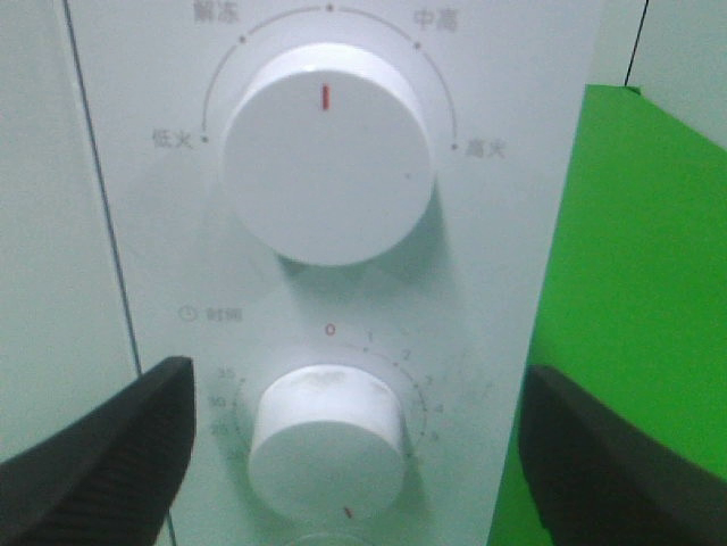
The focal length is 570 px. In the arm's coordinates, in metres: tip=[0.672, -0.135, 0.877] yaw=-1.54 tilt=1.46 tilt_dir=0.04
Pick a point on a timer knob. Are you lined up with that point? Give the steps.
Timer knob: pixel (328, 439)
Going straight down, the gripper lands at: (364, 400)
Gap right in the picture ≈ -0.008 m
Gap up in the picture ≈ -0.001 m
Picture right, in the arm's axes = (cos(yaw), sin(yaw)) = (cos(-1.54), sin(-1.54)) = (0.031, -1.000)
Picture up, in the arm's axes = (-sin(yaw), cos(yaw)) = (1.000, 0.031)
Move = gap right × picture right + gap up × picture up = -0.008 × (0.031, -1.000) + (-0.001) × (1.000, 0.031) = (-0.001, 0.008) m
Target = tip + move = (0.672, -0.135) + (-0.001, 0.008) = (0.671, -0.127) m
Distance to move = √((-0.001)² + 0.008²) = 0.008 m
Lined up (within 0.02 m)? 0.008 < 0.02, so yes
